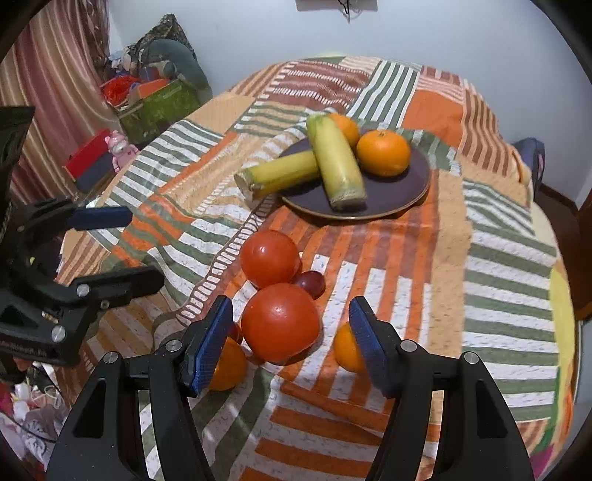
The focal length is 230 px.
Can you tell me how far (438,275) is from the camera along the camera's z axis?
6.38 inches

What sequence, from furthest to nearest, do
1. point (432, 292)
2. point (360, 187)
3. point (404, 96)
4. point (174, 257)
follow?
point (404, 96)
point (174, 257)
point (360, 187)
point (432, 292)

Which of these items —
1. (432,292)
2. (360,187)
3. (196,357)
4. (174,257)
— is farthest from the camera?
(174,257)

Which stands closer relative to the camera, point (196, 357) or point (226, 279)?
point (196, 357)

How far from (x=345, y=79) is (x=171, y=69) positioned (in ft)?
4.36

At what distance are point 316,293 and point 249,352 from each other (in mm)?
64

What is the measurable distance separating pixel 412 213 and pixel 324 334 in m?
0.14

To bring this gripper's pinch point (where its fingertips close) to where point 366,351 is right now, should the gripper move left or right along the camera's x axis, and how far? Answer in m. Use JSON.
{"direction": "right", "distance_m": 0.032}

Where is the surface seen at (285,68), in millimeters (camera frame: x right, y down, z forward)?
(-8, -416, 420)

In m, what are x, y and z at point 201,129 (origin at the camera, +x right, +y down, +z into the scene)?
(-0.172, -0.227, 0.383)

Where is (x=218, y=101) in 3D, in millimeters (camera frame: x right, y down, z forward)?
(-154, -316, 413)

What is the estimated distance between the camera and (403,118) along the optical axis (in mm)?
319

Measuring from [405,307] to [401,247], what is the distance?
0.187 feet

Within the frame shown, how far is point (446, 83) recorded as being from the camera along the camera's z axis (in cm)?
34.5

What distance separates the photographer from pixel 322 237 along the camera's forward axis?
0.20 metres

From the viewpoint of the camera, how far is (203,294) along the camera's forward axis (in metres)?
0.18

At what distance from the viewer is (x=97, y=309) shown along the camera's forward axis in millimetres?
77

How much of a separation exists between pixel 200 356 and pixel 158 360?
0.02m

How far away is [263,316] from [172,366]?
0.07 m

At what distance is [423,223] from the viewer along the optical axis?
0.18 m

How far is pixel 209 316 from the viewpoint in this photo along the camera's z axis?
9.6 centimetres

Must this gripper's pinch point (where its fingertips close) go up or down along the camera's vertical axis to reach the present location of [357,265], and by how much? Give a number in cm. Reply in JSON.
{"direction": "up", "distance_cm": 2.0}

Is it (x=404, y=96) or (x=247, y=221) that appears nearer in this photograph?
(x=247, y=221)

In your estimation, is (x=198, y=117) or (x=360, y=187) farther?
(x=198, y=117)

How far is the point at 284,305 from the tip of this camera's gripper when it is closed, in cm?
0.5

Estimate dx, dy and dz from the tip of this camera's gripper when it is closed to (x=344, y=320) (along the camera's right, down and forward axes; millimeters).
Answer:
(37, 16, 21)

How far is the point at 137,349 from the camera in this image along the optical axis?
13.8cm
